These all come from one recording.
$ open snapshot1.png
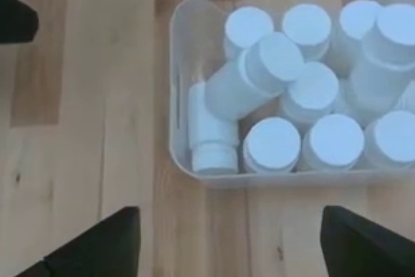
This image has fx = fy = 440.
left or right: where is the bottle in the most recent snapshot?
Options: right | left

right

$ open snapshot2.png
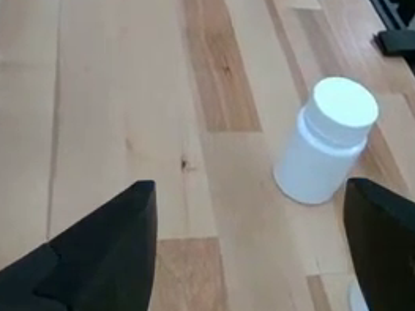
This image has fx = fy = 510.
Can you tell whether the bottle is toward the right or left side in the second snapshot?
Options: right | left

right

